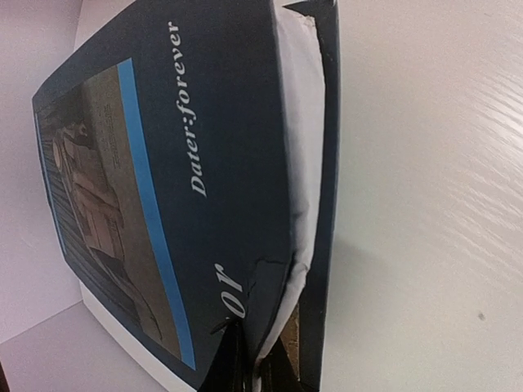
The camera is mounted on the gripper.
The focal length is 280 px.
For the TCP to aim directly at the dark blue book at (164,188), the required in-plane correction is 2.8 centimetres to the left and 5.3 centimetres up.
